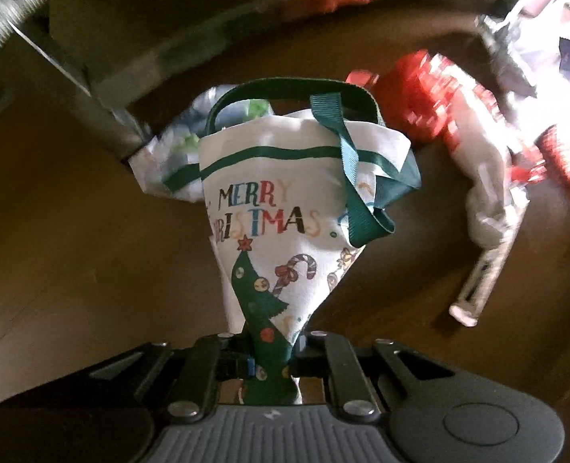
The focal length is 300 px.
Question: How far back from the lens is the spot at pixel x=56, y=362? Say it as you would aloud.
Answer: Two hundred thirty-five millimetres

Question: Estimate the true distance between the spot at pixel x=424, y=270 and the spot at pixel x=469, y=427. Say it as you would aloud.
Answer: Two hundred sixteen millimetres

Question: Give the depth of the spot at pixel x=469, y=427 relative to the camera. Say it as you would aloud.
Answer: Forty-six millimetres

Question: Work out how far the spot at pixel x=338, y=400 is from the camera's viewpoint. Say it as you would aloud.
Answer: Sixty-one millimetres

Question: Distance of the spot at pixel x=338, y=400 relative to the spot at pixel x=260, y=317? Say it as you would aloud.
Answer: Fifty millimetres

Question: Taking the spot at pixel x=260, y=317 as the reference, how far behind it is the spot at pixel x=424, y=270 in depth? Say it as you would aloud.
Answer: One hundred thirty-nine millimetres

